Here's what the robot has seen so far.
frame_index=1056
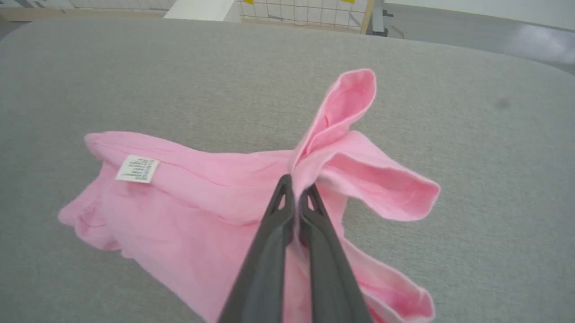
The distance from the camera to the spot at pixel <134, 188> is 17.9 centimetres.
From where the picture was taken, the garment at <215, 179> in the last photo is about 19.3 centimetres away.
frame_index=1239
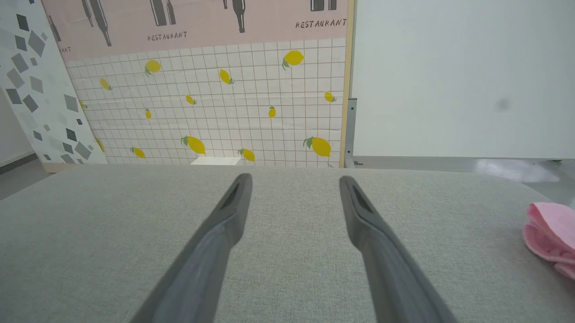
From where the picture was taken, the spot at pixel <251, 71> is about 86.8 centimetres away.
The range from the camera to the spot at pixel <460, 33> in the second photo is 84.1 centimetres.
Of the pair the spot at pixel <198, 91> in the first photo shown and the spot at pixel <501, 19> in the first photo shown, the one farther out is the spot at pixel <501, 19> in the first photo shown.
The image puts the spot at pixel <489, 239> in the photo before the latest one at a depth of 19.0 centimetres.
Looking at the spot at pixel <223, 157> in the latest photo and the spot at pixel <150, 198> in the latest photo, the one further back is the spot at pixel <223, 157> in the latest photo.
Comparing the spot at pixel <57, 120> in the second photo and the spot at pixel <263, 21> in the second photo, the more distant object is the spot at pixel <57, 120> in the second photo.
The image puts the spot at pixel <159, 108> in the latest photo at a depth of 100.3 centimetres.
